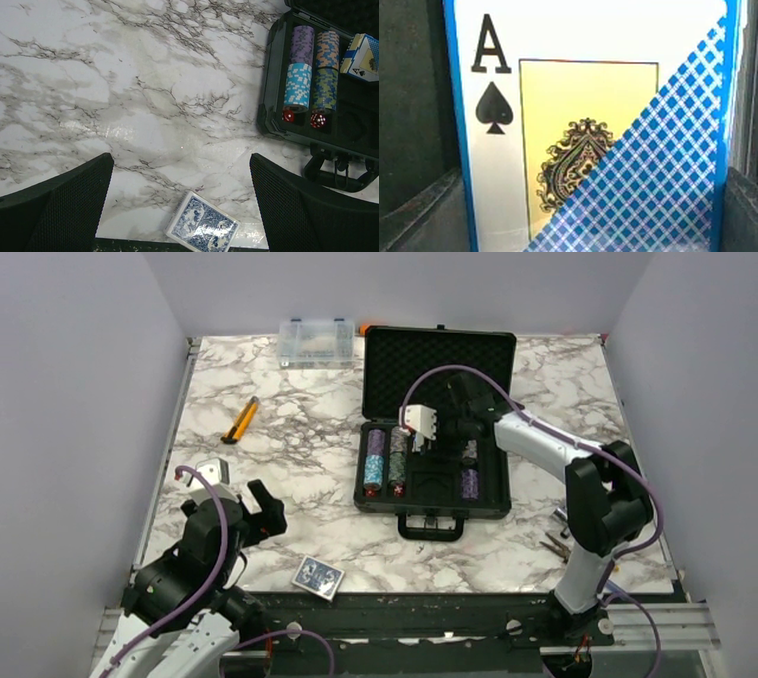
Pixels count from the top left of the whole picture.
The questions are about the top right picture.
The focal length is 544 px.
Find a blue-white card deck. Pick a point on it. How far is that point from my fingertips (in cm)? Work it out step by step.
Where the fingertips would meet: pixel (600, 181), depth ≈ 14.9 cm
Blue-white card deck: pixel (591, 148), depth ≈ 12.6 cm
Ahead = object depth - fingertip depth = 12.6 - 14.9 = -2.3 cm
Right of the fingertips ≈ -0.1 cm
Down from the fingertips ≈ -1.1 cm
Straight-line distance = sqrt(ahead^2 + right^2 + down^2) = sqrt((-2.3)^2 + (-0.1)^2 + (-1.1)^2) = 2.6 cm
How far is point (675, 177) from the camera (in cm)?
12.6
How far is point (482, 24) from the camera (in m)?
0.12
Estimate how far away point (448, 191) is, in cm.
12.4
